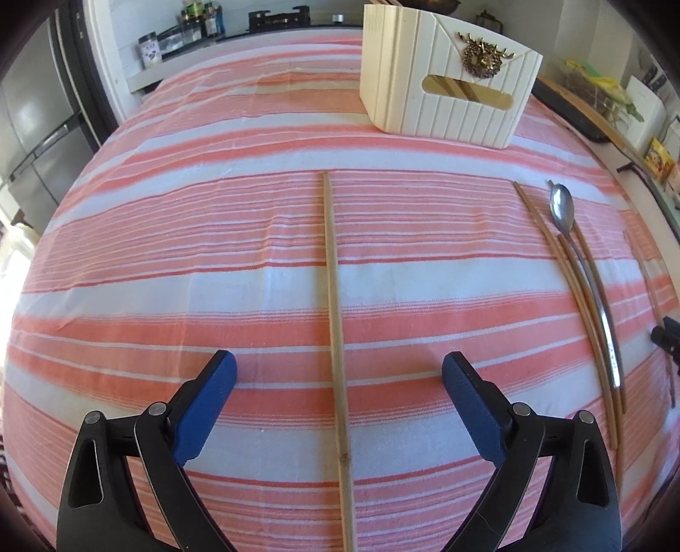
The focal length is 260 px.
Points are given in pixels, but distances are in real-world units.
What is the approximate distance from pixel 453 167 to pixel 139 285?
0.801 feet

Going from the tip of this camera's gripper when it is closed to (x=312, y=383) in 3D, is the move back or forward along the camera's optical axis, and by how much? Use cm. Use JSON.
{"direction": "back", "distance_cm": 2.2}

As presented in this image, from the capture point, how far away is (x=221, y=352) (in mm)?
105

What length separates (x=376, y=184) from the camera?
6.69 inches

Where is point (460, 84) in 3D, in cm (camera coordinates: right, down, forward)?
(10.3, -16.5, 15.6)

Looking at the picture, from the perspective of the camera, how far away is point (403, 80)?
0.16m

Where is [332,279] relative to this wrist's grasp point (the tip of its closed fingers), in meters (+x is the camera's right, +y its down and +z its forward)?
(-0.002, -0.036, 0.003)

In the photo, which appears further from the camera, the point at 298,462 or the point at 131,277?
the point at 131,277

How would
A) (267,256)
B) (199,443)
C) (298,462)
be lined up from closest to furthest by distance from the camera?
(199,443) → (298,462) → (267,256)

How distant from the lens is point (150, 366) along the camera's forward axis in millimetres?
107

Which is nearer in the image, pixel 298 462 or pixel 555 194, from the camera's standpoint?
pixel 298 462

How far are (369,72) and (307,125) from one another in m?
0.09

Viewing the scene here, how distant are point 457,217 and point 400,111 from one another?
0.11 meters

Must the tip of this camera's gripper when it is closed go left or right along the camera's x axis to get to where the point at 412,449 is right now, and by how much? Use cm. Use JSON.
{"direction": "right", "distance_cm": 3.3}

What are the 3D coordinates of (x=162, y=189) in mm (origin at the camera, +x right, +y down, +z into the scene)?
(-144, -76, 172)

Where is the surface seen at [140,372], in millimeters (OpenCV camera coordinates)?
(-104, 48, 104)

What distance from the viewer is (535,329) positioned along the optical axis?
119 millimetres

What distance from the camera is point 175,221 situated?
154 millimetres

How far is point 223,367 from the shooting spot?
98 millimetres

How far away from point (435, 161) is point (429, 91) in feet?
0.21

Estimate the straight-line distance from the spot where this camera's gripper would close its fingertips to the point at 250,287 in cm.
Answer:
5.5

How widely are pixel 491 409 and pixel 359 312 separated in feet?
0.25

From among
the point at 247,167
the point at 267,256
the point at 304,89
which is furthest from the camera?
the point at 304,89

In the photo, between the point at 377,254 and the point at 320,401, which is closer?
the point at 320,401

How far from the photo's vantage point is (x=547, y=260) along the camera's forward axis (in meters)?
0.14

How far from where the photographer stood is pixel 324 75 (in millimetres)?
293

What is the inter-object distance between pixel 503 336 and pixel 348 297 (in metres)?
0.09
